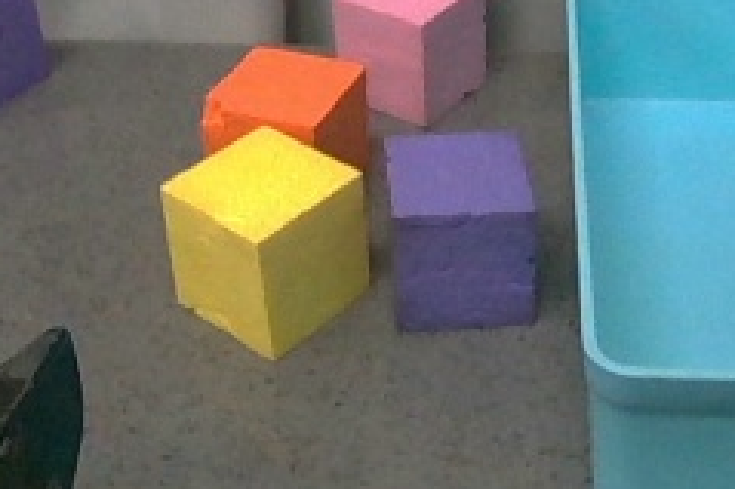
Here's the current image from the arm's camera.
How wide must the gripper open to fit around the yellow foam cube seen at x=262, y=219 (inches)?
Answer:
That'd be about 3.6in.
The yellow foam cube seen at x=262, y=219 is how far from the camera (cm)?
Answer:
Roughly 47.5cm.
